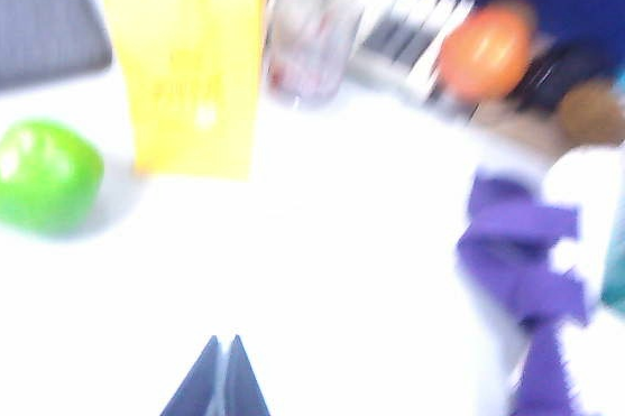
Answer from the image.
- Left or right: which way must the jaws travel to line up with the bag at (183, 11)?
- left
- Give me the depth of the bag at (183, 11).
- 29.9 centimetres
